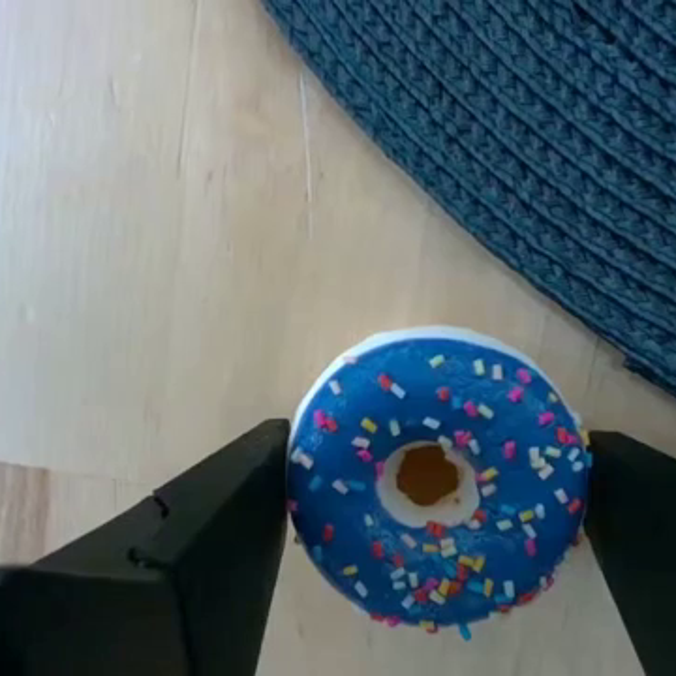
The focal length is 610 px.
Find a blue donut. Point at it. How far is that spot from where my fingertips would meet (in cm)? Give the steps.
Where the fingertips would meet: pixel (442, 451), depth ≈ 11.0 cm
Blue donut: pixel (429, 385), depth ≈ 8.6 cm
Forward = object depth - fingertip depth = 8.6 - 11.0 = -2.4 cm
Right of the fingertips ≈ -0.4 cm
Down from the fingertips ≈ -1.3 cm
Total distance = sqrt(forward^2 + right^2 + down^2) = sqrt((-2.4)^2 + (-0.4)^2 + (-1.3)^2) = 2.8 cm
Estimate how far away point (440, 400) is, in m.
0.09
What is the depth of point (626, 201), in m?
0.10
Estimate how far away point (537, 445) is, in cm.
8.7
